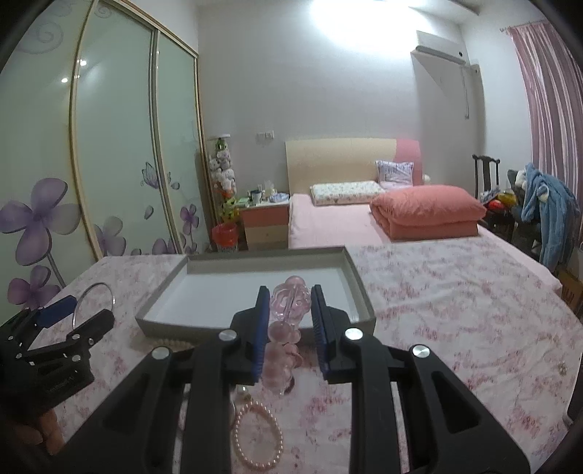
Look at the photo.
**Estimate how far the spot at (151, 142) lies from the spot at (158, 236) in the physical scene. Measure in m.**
0.710 m.

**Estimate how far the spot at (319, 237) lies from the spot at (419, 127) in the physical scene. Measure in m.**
1.945 m.

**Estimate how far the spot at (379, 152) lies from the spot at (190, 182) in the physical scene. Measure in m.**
1.919 m.

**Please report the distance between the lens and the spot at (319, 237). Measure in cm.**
133.2 cm.

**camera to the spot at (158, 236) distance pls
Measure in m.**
1.433 m.

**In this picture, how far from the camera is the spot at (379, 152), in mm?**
2100 mm.

